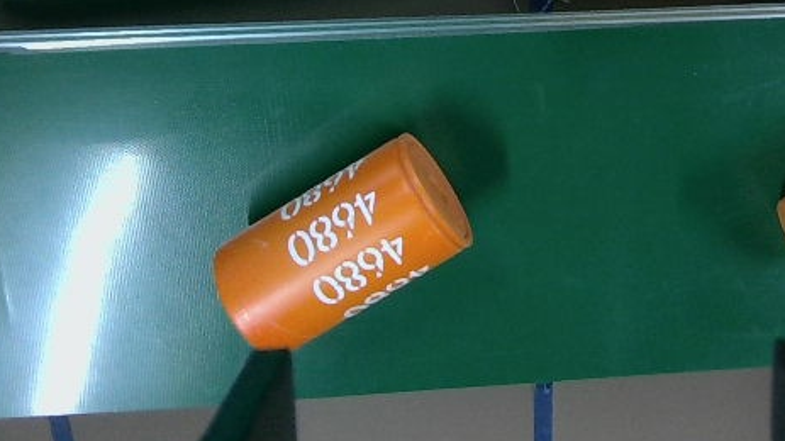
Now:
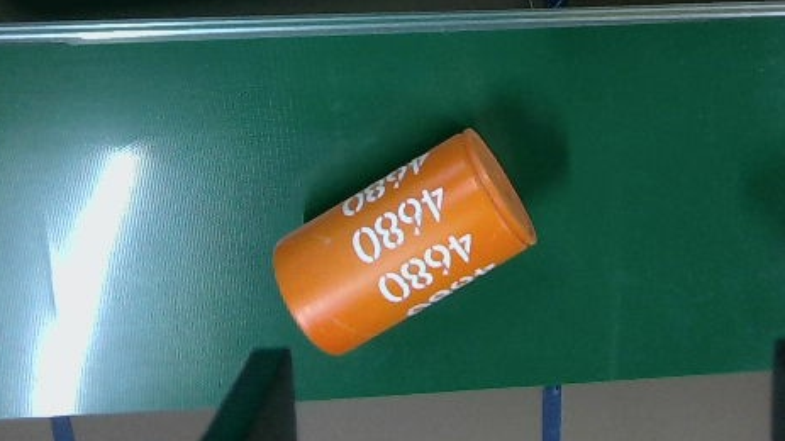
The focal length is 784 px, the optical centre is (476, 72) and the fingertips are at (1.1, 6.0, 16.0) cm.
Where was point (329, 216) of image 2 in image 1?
[268, 220]
